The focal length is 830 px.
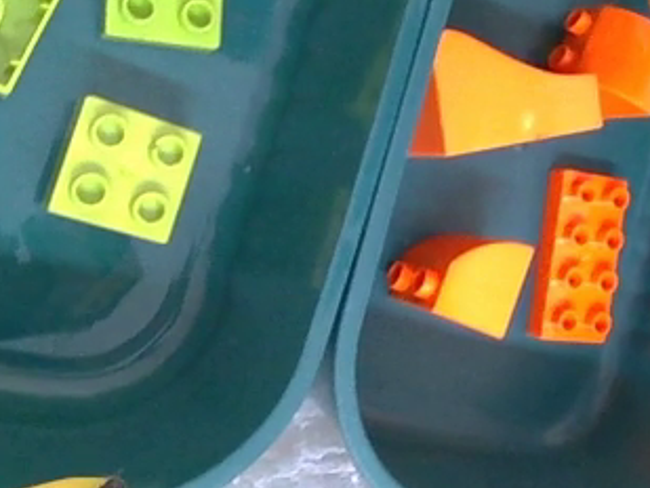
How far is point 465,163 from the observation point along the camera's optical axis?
28.9cm

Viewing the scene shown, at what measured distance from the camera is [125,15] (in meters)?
0.23

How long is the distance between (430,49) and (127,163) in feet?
0.28

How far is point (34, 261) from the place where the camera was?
23.8cm

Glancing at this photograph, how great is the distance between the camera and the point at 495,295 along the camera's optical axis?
0.26 meters

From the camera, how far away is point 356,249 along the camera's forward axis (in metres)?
0.21

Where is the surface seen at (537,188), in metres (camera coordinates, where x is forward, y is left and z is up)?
(0.302, -0.080, 0.021)

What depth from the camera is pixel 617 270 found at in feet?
1.04

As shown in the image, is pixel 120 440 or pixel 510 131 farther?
pixel 510 131

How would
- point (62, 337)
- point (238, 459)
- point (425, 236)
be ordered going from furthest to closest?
point (425, 236) → point (62, 337) → point (238, 459)

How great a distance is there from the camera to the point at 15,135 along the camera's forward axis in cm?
23.3

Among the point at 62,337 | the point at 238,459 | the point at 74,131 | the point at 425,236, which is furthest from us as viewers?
the point at 425,236

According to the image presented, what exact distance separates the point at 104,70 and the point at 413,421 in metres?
0.15

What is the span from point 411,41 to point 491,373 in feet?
0.47

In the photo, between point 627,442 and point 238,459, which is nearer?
point 238,459

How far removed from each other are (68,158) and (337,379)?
0.09 metres

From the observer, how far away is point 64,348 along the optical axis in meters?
0.24

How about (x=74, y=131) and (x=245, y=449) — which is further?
(x=74, y=131)

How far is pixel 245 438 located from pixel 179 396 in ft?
0.13

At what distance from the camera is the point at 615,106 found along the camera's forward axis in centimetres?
28.7

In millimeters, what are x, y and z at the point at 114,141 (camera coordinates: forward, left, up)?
(225, 54, 27)

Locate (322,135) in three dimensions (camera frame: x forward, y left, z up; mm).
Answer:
(227, 0, 30)

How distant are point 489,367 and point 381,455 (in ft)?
0.23
